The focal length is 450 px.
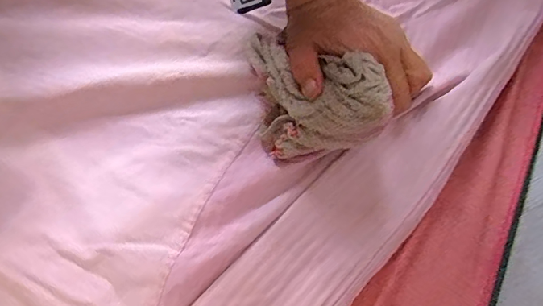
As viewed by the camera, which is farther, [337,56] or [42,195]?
[42,195]

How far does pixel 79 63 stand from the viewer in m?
0.39

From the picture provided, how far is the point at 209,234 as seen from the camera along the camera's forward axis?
327mm

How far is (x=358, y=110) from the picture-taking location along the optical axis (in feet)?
0.99

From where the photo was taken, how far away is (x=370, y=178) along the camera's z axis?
13.93 inches

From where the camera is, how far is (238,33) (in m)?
0.40

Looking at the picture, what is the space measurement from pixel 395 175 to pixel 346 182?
3.9 centimetres

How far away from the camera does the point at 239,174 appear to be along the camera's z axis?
0.34 meters

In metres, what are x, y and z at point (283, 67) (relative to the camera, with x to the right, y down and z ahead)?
(0.009, -0.066, 0.347)

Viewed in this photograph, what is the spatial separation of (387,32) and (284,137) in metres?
0.12

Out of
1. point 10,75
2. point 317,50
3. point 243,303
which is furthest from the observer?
point 10,75

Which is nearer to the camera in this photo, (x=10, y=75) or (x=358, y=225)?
(x=358, y=225)

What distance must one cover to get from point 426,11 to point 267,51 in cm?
14.9

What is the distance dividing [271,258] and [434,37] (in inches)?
9.15

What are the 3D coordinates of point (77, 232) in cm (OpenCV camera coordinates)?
(-14.7, 6.0, 34.3)

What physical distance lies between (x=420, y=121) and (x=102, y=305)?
278mm

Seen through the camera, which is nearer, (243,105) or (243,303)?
(243,303)

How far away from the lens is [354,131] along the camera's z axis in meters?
0.31

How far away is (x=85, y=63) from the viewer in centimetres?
39.4

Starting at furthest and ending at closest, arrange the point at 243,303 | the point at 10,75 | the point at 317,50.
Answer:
the point at 10,75, the point at 317,50, the point at 243,303

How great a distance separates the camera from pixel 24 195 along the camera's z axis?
0.36m

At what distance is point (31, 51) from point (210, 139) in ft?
0.61

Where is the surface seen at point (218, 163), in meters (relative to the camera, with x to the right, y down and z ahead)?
(-0.041, 0.008, 0.353)
